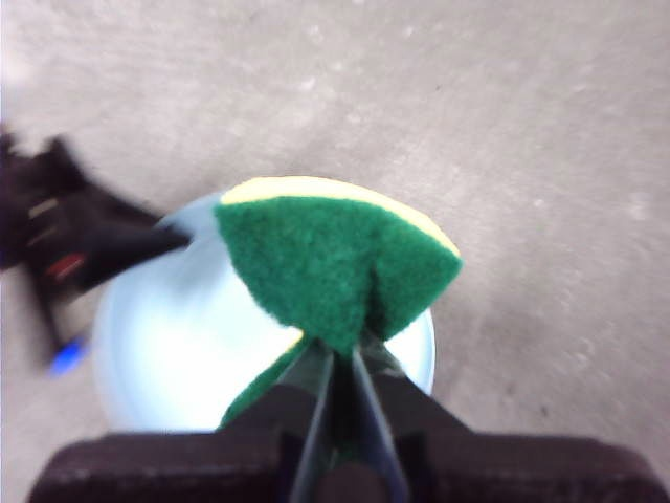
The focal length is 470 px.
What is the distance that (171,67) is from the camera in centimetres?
51.2

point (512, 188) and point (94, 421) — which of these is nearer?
point (94, 421)

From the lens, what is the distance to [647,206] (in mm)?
379

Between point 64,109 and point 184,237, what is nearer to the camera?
point 184,237

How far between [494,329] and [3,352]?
37.4 centimetres

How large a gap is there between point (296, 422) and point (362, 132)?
1.285ft

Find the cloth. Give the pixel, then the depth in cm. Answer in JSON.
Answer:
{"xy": [335, 258], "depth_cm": 12.6}

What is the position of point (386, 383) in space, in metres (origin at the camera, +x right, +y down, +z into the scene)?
(0.009, 0.027, 0.097)

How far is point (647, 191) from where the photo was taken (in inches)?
15.18

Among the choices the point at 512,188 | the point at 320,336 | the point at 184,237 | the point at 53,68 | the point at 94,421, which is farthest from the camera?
the point at 53,68

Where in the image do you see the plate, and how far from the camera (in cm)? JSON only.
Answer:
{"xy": [177, 325], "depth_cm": 35.1}

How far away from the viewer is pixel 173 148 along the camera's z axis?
457mm

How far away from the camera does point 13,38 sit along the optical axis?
0.56m

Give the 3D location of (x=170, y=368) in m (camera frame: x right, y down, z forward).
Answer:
(-0.121, 0.083, 0.333)

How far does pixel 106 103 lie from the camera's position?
49.3cm

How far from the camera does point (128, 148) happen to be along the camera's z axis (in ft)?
1.51

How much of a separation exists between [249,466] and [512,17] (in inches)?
22.04

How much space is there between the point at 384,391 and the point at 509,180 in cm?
34.8

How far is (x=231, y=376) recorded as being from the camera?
0.33 m
